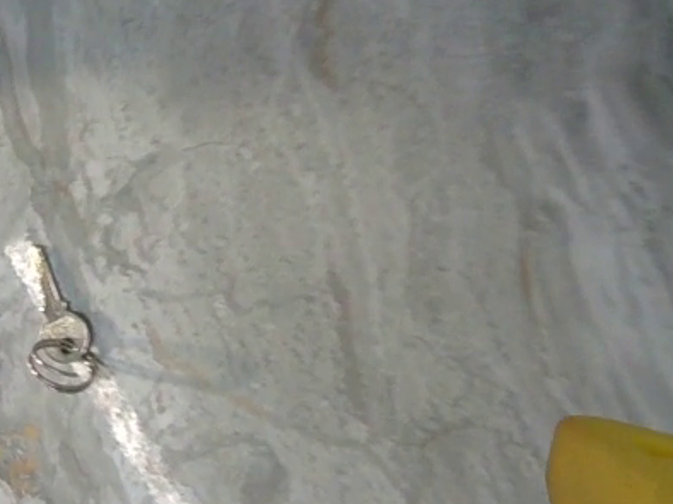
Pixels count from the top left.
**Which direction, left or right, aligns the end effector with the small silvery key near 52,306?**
Left

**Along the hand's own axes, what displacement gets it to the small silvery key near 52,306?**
Left by 6.7 cm, down by 5.3 cm, forward by 11.1 cm

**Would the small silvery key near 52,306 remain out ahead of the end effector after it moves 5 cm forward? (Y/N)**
Y

